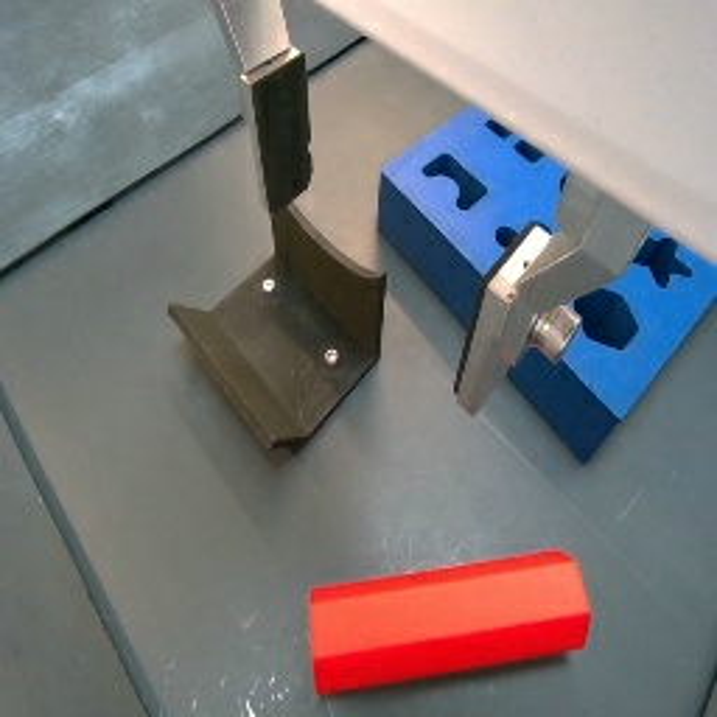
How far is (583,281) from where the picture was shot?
3.77 inches

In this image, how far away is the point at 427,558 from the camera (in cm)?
27.9

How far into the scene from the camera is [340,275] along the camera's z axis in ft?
1.039

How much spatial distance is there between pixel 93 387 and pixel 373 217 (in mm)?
261

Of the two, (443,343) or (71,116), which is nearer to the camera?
(443,343)

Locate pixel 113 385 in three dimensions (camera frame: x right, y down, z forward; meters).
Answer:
(-0.181, 0.015, 0.332)

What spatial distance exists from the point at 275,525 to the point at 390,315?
0.156 m

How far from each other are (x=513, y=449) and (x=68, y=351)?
13.65 inches

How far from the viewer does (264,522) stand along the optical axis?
0.946 feet

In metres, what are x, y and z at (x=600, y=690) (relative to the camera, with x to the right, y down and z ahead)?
(0.143, 0.143, 0.248)

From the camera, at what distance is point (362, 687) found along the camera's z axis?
24.8 centimetres

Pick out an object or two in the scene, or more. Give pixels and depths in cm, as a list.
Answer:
- dark fixture [281,351]: 33.8 cm

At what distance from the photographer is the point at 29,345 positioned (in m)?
0.347

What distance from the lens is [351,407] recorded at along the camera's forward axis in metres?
0.326

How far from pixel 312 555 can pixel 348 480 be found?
0.045m

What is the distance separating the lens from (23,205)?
0.381 metres

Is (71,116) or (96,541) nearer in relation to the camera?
(96,541)

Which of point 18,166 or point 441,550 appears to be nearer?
point 441,550
